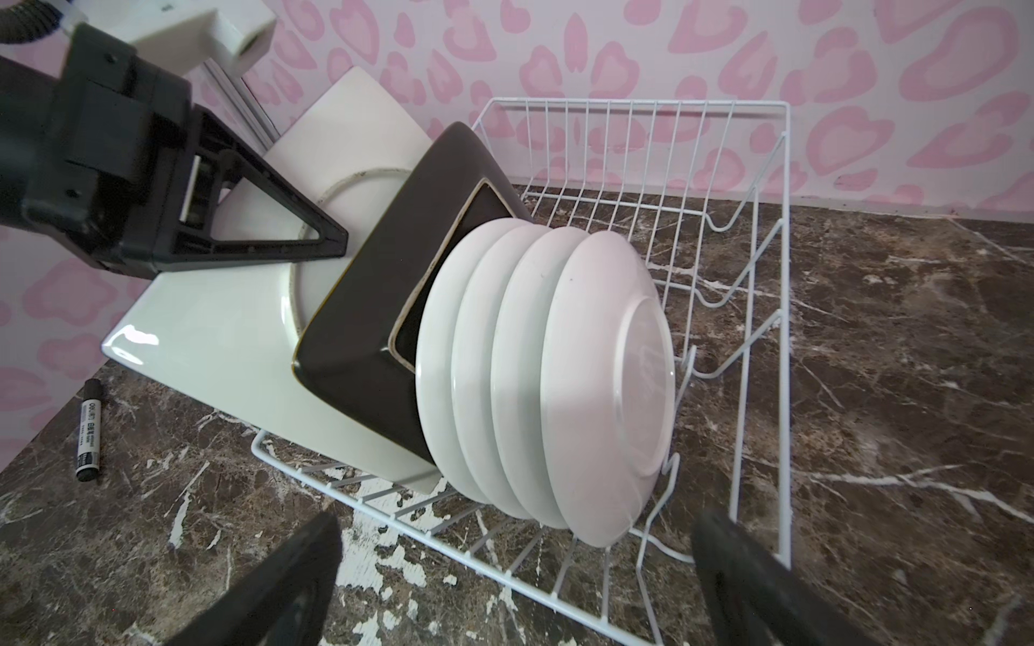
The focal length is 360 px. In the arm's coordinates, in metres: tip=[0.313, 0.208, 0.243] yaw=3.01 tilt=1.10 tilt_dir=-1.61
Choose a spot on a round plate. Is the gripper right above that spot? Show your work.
Round plate: at (608, 355)
Spot straight below the gripper: (566, 578)
Gap right in the image ~ 0.042 m
Gap up in the image ~ 0.090 m
Image right, in the arm's axes = (cos(yaw), sin(yaw)) = (cos(3.01), sin(3.01)) = (-0.991, 0.131)
Image up, in the arm's axes = (-sin(yaw), cos(yaw)) = (-0.131, -0.991)
Move = gap right * image right + gap up * image up = 0.042 * (-0.991, 0.131) + 0.090 * (-0.131, -0.991) = (-0.053, -0.084) m
Goal = tip + move = (0.313, 0.208) + (-0.053, -0.084) = (0.260, 0.124) m
Length of the move = sqrt((-0.053)**2 + (-0.084)**2) = 0.099 m
Lined up (within 0.02 m)? 0.099 >= 0.02, so no
